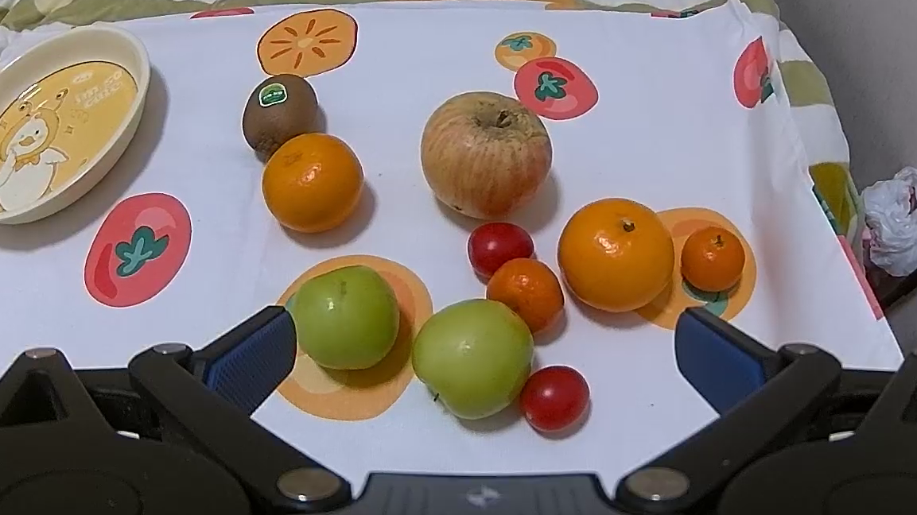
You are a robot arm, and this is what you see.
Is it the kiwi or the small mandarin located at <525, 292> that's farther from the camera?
the kiwi
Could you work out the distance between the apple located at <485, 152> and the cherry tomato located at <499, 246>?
Roughly 5.1 centimetres in a straight line.
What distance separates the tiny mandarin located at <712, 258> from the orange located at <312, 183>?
Around 22.4 centimetres.
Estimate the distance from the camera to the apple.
Its depth is about 30.6 centimetres.
